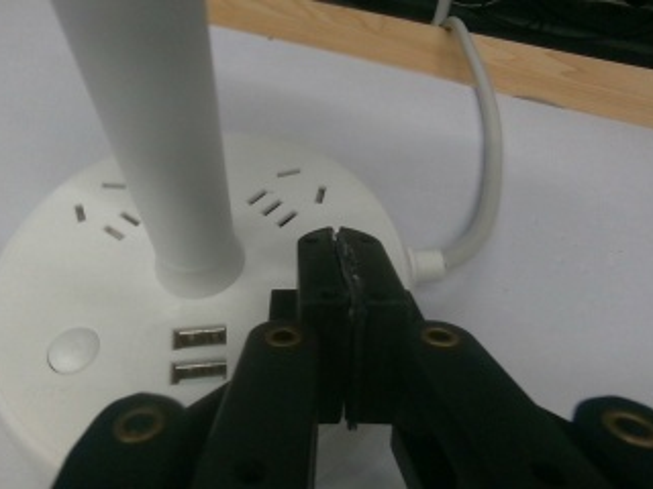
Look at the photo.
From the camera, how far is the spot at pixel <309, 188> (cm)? About 13.9 cm from the camera.
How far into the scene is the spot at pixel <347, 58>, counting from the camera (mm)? Somewhere near 243 mm.
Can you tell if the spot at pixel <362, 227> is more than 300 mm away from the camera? Nope.
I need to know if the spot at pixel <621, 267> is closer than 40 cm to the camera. Yep.
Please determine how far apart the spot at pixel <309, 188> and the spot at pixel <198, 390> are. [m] I'd say 0.069 m.
